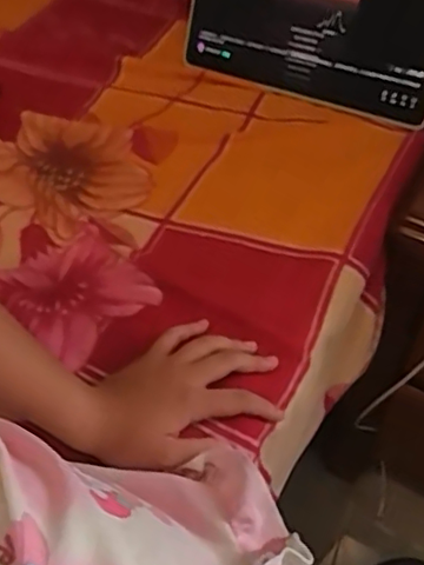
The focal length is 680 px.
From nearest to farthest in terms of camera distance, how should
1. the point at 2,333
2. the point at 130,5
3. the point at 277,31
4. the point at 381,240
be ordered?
the point at 2,333 → the point at 381,240 → the point at 277,31 → the point at 130,5

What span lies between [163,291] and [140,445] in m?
0.149

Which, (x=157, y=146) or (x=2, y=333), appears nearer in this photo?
(x=2, y=333)

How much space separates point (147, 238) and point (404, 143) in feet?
0.879

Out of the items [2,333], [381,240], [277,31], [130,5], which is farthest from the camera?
[130,5]

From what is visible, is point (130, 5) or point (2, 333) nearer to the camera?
point (2, 333)

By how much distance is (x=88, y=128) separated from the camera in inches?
27.43

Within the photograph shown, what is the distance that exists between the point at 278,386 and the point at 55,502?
0.210 meters

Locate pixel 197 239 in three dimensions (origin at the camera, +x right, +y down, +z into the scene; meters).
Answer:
(-0.014, -0.038, 0.599)

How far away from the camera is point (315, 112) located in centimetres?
72.1

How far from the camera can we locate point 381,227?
628 mm

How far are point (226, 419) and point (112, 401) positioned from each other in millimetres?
85

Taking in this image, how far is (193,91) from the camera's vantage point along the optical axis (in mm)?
744

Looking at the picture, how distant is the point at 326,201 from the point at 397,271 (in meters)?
0.094

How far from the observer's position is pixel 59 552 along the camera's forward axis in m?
0.323

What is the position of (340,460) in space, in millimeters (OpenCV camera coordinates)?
(183, 255, 983)

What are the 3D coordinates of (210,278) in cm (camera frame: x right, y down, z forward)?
(-0.2, -0.3, 56.8)

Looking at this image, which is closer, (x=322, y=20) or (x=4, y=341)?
(x=4, y=341)

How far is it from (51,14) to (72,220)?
1.317 feet

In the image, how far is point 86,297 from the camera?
0.568 meters

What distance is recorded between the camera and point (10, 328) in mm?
420

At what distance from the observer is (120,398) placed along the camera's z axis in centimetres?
46.3

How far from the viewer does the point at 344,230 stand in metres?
0.631
